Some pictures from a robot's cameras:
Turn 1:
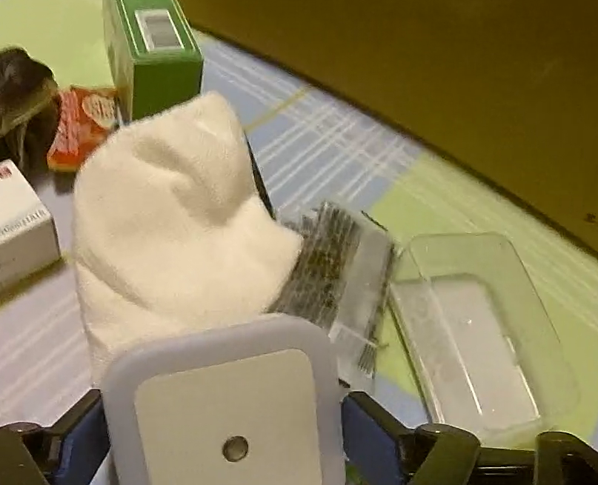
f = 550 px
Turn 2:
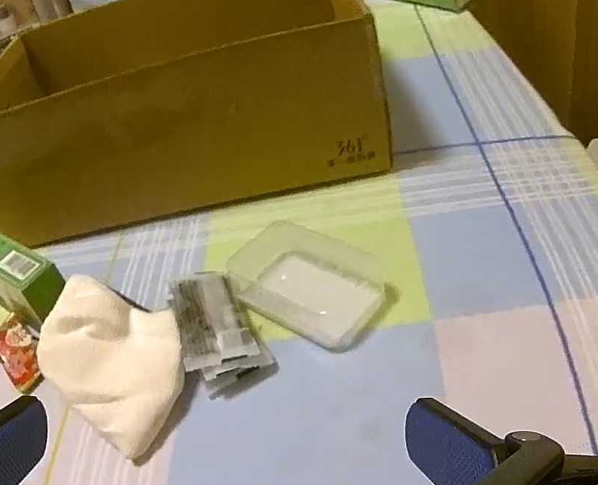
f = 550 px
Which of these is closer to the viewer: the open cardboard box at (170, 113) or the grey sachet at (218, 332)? Between the open cardboard box at (170, 113) and the grey sachet at (218, 332), the one more in the foreground is the grey sachet.
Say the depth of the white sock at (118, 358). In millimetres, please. The estimated depth of the white sock at (118, 358) from the camera is 296 millimetres.
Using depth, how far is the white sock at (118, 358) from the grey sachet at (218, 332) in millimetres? A string stretched from the white sock at (118, 358) to the grey sachet at (218, 332) would measure 59 millimetres.
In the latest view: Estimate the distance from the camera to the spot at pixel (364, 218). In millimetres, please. The scene depth at the spot at pixel (364, 218) is 399 millimetres.
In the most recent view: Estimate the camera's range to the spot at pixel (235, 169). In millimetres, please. The spot at pixel (235, 169) is at a depth of 412 millimetres.
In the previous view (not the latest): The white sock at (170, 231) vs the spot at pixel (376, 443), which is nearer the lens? Of the white sock at (170, 231) and the spot at pixel (376, 443), the lower depth value goes to the spot at pixel (376, 443).
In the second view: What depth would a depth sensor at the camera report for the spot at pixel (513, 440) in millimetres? The image puts the spot at pixel (513, 440) at a depth of 90 millimetres.
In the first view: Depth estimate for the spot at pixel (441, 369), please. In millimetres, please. From where the picture was taken, the spot at pixel (441, 369) is about 218 millimetres away.
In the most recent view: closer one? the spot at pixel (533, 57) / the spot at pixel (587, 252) From the camera's viewpoint, the closer of the spot at pixel (533, 57) and the spot at pixel (587, 252) is the spot at pixel (587, 252).
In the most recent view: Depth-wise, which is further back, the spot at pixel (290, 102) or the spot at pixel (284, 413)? Of the spot at pixel (290, 102) and the spot at pixel (284, 413), the more remote from the camera is the spot at pixel (290, 102).
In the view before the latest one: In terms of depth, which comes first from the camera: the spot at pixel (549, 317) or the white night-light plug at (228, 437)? Comparing the spot at pixel (549, 317) and the white night-light plug at (228, 437), the smaller distance from the camera belongs to the white night-light plug at (228, 437).
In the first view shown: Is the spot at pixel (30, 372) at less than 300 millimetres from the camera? yes
